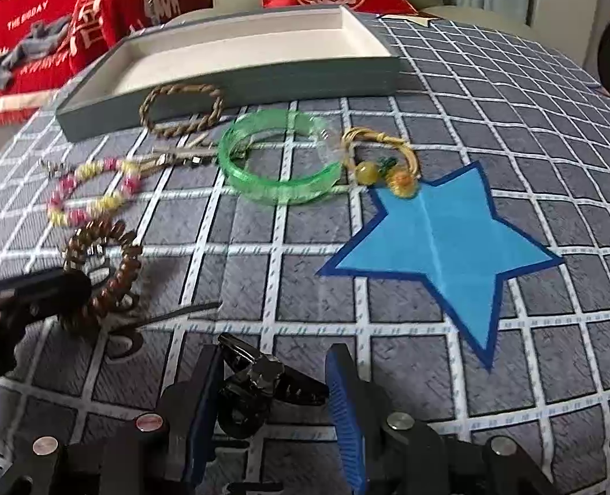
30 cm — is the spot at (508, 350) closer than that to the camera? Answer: yes
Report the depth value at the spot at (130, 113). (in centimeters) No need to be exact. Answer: 25 cm
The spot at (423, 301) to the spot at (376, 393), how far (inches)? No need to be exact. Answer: 3 in
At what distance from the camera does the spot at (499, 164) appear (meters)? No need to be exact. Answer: 0.21 m
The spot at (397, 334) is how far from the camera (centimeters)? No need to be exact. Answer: 14 cm
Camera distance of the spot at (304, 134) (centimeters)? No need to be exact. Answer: 23 cm
